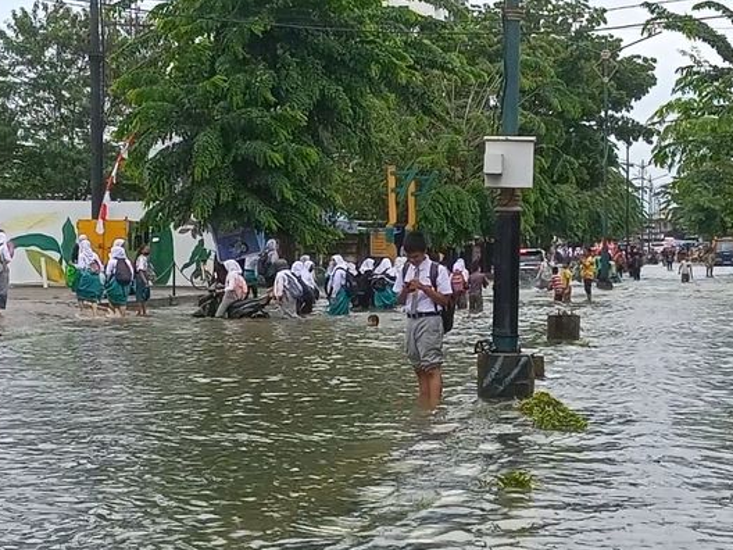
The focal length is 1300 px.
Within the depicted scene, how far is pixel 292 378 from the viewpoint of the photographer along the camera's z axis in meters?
16.3

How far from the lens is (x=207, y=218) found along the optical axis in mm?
31517

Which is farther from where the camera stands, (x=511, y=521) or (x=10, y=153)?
(x=10, y=153)

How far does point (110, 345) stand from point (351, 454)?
35.6 ft

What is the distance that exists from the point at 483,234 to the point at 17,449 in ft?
130

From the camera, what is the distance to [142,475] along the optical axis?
9.85 meters

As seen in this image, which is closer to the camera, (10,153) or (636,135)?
(10,153)

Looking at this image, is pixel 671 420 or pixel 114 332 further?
pixel 114 332

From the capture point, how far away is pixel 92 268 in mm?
27686

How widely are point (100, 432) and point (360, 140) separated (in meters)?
23.2

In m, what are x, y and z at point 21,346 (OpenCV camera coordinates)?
(-5.40, 1.12, 20.30)

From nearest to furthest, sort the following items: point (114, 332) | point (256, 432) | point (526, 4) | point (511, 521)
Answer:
1. point (511, 521)
2. point (256, 432)
3. point (114, 332)
4. point (526, 4)

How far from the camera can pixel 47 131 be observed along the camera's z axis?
5548 cm

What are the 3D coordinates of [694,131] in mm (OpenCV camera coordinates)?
(14372, -6292, 57203)

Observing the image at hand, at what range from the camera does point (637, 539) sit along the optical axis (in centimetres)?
787

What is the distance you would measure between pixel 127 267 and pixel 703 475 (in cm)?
1906

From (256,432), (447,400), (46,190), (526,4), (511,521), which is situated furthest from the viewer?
(526,4)

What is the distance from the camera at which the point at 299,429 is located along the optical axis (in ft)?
39.8

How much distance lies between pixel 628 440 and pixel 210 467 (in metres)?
3.74

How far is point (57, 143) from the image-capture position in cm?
5412

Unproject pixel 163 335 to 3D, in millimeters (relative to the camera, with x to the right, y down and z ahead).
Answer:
(-3613, 1073, 23099)

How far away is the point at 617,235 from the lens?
248 feet

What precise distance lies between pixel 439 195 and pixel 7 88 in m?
20.8
